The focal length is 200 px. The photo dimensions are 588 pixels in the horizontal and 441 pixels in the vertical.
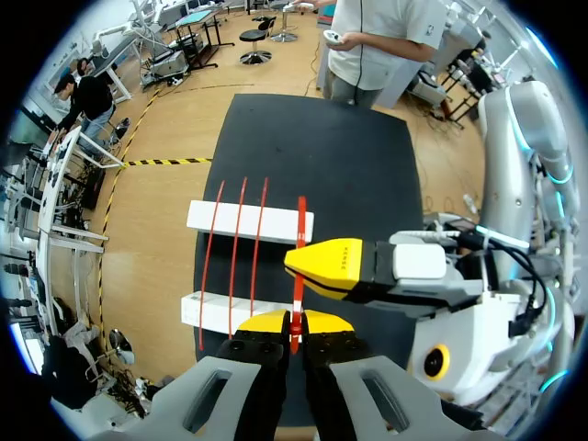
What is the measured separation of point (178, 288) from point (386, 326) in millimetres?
1310

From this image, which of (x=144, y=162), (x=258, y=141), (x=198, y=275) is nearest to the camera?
(x=198, y=275)

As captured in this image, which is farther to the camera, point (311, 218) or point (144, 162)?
point (144, 162)

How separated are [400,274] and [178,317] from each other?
1523 millimetres

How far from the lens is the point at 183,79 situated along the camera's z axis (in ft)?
4.778

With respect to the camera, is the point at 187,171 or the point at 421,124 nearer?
the point at 187,171

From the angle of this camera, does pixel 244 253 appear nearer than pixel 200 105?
Yes

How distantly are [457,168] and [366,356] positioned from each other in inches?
97.05

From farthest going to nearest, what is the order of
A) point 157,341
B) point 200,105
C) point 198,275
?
point 200,105 → point 157,341 → point 198,275

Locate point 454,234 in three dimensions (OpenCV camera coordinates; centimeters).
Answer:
(15.2, 0.7, 14.5)

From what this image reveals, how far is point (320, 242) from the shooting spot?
20.36 inches

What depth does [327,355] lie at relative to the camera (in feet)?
0.212

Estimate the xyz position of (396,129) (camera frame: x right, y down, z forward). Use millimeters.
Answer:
(376, -379, 613)

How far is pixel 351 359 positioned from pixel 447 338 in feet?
0.297

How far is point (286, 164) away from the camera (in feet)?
1.791

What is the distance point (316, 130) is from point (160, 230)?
1.318m

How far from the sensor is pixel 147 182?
4.117ft

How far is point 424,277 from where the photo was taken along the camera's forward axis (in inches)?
3.37

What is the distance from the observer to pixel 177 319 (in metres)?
1.112

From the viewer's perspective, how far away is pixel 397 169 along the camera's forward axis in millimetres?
579

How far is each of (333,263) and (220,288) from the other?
0.452m

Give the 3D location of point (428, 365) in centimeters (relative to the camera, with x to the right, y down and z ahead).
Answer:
(9.2, 9.8, 8.9)

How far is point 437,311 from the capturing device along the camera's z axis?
112 millimetres
